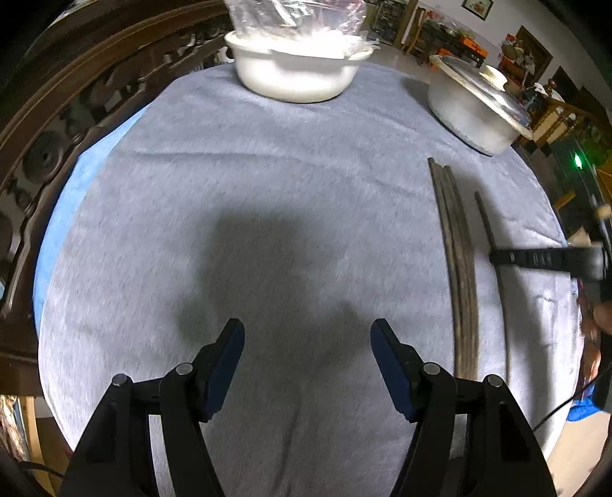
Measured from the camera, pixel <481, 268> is 18.9cm away.
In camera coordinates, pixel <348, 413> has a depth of 13.0cm.
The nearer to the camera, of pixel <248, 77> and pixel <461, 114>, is pixel <248, 77>.
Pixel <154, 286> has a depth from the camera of 14.1cm.
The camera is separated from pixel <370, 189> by 20.0cm.
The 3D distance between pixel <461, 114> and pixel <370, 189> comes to 23.7cm.
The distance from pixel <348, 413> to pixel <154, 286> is 15.9cm.
